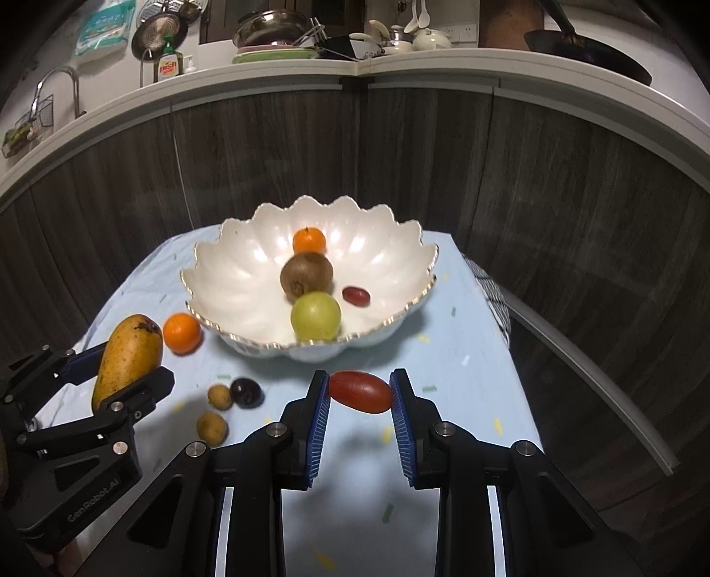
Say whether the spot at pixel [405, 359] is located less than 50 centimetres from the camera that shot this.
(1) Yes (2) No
(1)

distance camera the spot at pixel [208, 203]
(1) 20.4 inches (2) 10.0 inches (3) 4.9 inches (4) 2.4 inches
(1)

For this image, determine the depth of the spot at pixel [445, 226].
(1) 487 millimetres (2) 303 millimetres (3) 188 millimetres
(1)

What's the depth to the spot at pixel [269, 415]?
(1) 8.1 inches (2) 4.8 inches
(1)

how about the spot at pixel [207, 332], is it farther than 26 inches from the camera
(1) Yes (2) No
(2)

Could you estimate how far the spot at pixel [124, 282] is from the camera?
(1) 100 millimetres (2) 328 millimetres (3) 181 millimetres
(2)

